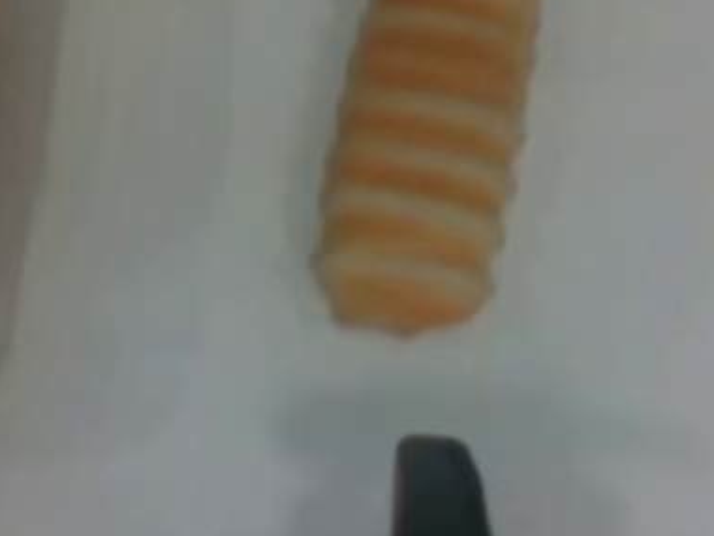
depth of the bread at (433,132)
Answer:
about 37.5 cm
depth from camera for the spot at pixel (301,508)
Answer:
about 38.8 cm
Report the depth value at the spot at pixel (431,525).
Answer:
about 10.4 cm
how far between the bread at (433,132) and the spot at pixel (431,525)
Answer:
about 28.0 cm
